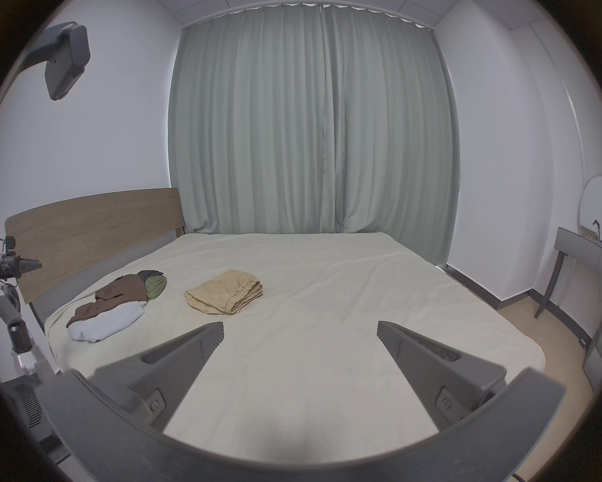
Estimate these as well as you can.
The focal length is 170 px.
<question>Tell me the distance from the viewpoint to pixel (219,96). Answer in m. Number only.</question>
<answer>1.094</answer>
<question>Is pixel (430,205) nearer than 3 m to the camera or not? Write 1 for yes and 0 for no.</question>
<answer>1</answer>
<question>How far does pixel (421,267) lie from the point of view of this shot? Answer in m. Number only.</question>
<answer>0.773</answer>
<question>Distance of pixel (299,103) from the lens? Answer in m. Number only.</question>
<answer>1.140</answer>
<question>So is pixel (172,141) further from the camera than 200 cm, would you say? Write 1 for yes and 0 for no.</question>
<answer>0</answer>
